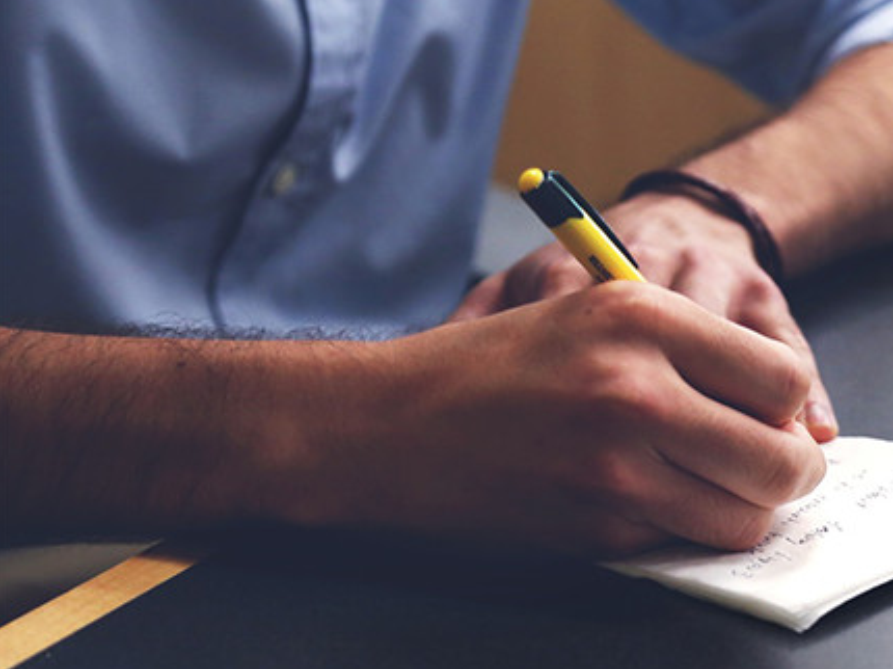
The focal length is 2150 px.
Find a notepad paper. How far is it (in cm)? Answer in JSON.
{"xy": [860, 528], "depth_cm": 72.3}
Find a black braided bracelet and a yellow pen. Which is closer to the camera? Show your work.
Black braided bracelet: at (719, 204), depth ≈ 94.3 cm
Yellow pen: at (578, 227), depth ≈ 73.7 cm
Depths: 73.7 < 94.3
Closer: yellow pen
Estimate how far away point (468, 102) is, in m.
1.191
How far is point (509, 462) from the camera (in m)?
0.701
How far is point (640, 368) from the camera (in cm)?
69.6
